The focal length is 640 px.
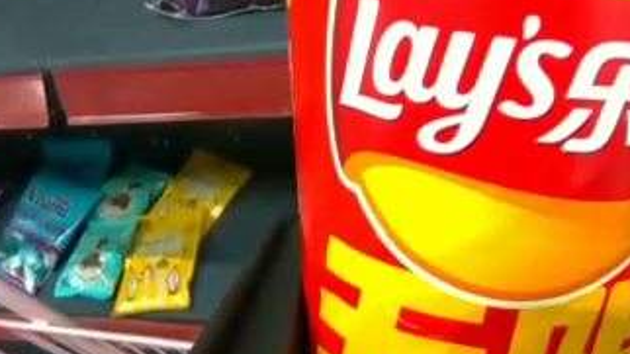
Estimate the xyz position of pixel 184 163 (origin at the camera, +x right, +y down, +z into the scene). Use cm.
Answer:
(-19.4, -1.8, 102.9)

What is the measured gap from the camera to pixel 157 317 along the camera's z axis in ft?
2.827

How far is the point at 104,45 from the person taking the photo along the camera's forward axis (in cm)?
53.4

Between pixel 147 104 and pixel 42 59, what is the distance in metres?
0.098

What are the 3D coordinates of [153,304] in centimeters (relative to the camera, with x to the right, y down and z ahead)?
(-20.8, 17.0, 86.6)

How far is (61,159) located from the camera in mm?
1121

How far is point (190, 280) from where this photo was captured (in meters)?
0.887

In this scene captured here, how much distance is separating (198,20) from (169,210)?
0.494 m

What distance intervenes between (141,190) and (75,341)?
0.404 metres

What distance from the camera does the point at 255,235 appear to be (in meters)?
0.907

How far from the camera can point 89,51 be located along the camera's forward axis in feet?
1.760

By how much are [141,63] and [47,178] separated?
62.8cm

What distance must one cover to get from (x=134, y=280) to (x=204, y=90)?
1.578 ft

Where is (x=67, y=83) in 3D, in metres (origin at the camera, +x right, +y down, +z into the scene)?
(-0.189, -0.071, 0.539)

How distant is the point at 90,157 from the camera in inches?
43.77

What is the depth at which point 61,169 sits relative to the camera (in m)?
1.095

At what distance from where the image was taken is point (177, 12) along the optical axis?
1.711 feet

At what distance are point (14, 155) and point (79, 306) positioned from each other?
418 millimetres
